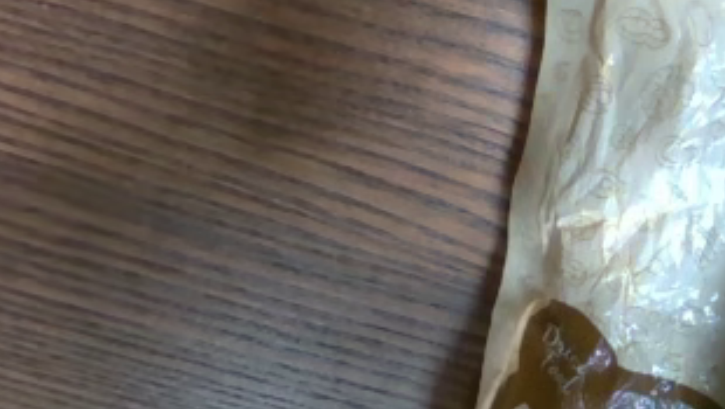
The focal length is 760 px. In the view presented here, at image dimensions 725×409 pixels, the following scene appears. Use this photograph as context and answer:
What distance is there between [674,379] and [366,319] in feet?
0.211

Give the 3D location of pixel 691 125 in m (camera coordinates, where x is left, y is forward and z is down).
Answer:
(-0.051, 0.116, -0.012)

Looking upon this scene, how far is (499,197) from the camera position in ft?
0.495

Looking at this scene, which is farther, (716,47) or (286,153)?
(286,153)

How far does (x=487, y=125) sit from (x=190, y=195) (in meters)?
0.061

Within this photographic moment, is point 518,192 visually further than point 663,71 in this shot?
Yes

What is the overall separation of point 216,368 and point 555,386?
7.5 cm

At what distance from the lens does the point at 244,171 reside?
15.5 cm

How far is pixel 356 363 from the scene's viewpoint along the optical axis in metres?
0.163

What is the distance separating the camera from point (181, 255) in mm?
161

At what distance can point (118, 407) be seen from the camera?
171mm

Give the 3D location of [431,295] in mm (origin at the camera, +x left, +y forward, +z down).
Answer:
(-14, 157, 19)

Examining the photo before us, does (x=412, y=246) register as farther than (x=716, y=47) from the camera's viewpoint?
Yes

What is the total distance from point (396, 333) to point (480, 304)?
0.062ft

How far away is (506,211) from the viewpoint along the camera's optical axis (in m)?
0.152

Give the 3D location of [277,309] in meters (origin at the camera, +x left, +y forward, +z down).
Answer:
(0.018, 0.162, 0.023)

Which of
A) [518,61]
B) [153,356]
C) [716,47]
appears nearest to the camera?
[716,47]

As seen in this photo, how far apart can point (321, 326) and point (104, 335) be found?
0.157 ft

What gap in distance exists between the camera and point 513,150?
0.149 metres

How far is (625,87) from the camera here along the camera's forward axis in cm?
12.1

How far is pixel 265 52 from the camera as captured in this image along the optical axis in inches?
5.88

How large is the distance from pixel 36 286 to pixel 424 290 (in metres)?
0.083

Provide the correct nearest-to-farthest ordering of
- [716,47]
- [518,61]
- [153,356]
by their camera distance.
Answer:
[716,47] < [518,61] < [153,356]
